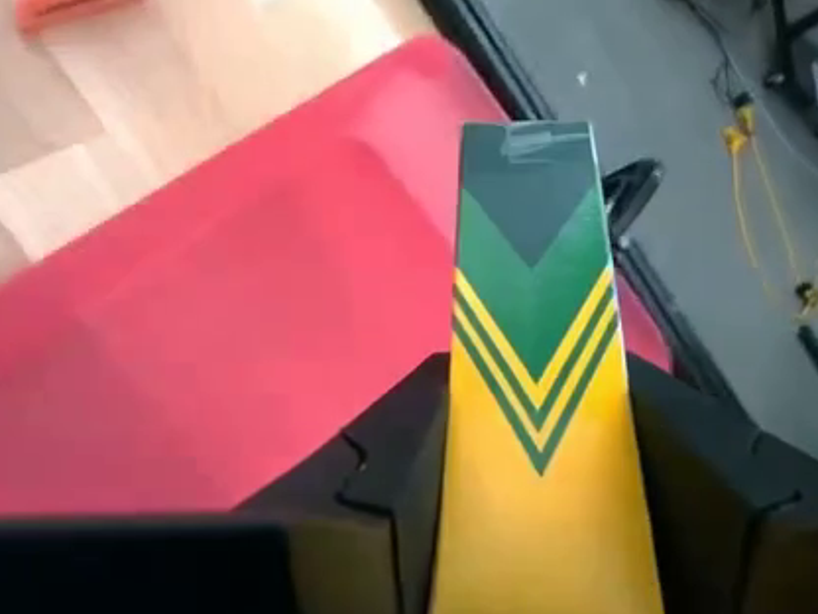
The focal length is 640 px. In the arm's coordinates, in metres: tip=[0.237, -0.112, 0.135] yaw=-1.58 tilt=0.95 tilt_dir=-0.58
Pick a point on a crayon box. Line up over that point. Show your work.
Crayon box: at (537, 374)
Where the gripper would land: (240, 458)
Error right in the picture ≈ -0.013 m (measured parallel to the ground, though from here the point appears right of the landing spot)
Error up in the picture ≈ -0.003 m
Picture right, in the arm's axes = (cos(yaw), sin(yaw)) = (cos(-1.58), sin(-1.58)) = (-0.009, -1.000)
Picture up, in the arm's axes = (-sin(yaw), cos(yaw)) = (1.000, -0.009)
Move = error right × picture right + error up × picture up = -0.013 × (-0.009, -1.000) + (-0.003) × (1.000, -0.009) = (-0.003, 0.013) m
Goal = tip + move = (0.237, -0.112) + (-0.003, 0.013) = (0.234, -0.099) m
Length of the move = √((-0.003)² + 0.013²) = 0.013 m
Lined up before moving (within 0.02 m)? 0.013 < 0.02, so yes
